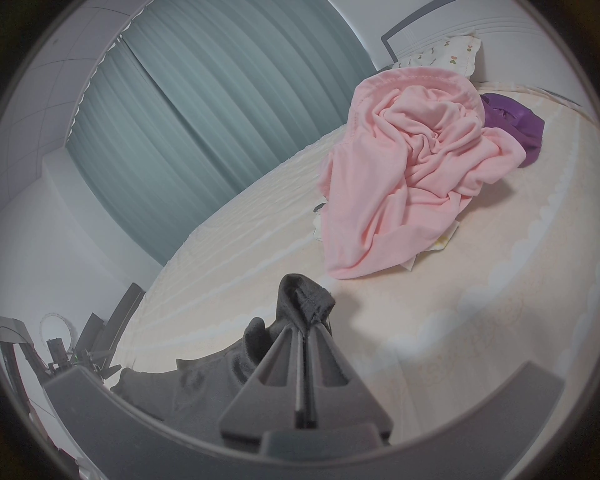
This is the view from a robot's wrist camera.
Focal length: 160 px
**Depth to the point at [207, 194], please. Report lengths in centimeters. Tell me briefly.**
I'd say 140.0 centimeters.

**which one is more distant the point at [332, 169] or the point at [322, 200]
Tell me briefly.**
The point at [322, 200] is the farther one.

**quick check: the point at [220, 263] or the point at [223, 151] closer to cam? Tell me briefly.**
The point at [220, 263], it seems.

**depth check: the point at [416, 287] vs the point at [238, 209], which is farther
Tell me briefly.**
Probably the point at [238, 209].

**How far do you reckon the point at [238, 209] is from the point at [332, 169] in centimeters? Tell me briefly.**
Straight line: 59.2 centimeters.

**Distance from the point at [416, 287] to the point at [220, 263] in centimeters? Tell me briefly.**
About 34.2 centimeters, straight-line.

